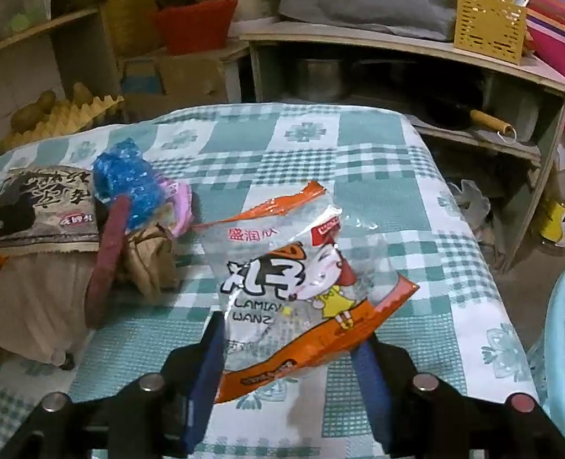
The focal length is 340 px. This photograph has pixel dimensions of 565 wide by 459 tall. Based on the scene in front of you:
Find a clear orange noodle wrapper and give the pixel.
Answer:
(302, 287)

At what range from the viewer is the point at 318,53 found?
2.609ft

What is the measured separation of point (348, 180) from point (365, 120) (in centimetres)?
13.9

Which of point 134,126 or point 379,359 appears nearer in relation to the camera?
point 379,359

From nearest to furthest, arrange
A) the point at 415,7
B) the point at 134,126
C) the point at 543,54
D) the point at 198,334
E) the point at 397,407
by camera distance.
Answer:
the point at 397,407
the point at 198,334
the point at 134,126
the point at 415,7
the point at 543,54

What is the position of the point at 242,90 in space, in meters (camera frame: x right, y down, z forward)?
(-0.097, -0.336, 0.774)

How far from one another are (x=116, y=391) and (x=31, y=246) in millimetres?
115

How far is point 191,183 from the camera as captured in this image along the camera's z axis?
0.338 meters

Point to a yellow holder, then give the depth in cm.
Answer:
(490, 27), 50.4 cm

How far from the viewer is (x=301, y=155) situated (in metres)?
0.362

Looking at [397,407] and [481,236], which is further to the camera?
[481,236]

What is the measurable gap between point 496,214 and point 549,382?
35.09 inches

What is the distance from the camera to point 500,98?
0.668 meters

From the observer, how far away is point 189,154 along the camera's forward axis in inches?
15.24

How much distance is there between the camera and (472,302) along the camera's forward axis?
0.199m

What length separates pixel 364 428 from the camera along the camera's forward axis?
5.90 inches

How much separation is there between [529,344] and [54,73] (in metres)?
1.524

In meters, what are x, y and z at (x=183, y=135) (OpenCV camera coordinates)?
(-0.128, -0.122, 0.416)

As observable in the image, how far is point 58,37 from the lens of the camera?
0.714 m
